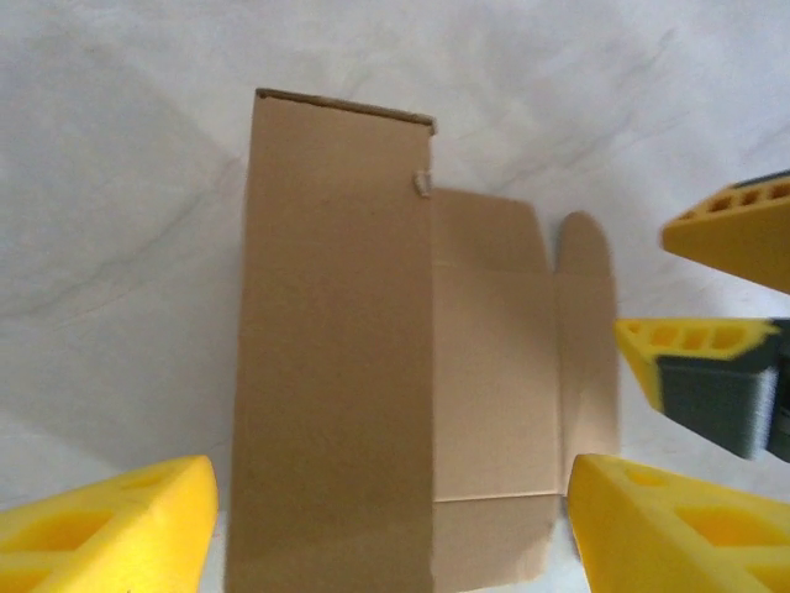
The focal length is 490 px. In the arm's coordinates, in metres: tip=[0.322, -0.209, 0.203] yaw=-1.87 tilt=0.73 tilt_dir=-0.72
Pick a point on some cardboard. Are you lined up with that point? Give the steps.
Cardboard: pixel (361, 475)
Where the gripper would land if it went straight down: (358, 466)
Error right in the image ≈ 0.001 m
Error up in the image ≈ -0.003 m
Image right, in the arm's axes = (cos(yaw), sin(yaw)) = (cos(-1.87), sin(-1.87)) = (-0.295, -0.956)
Image up, in the arm's axes = (-sin(yaw), cos(yaw)) = (0.956, -0.295)
Move = error right · image right + error up · image up = 0.001 · (-0.295, -0.956) + (-0.003) · (0.956, -0.295) = (-0.003, 0.000) m
Target = tip + move = (0.322, -0.209) + (-0.003, 0.000) = (0.319, -0.209) m
Length of the move = √((-0.003)² + 0.000²) = 0.003 m
Lined up (within 0.02 m)? 0.003 < 0.02, so yes
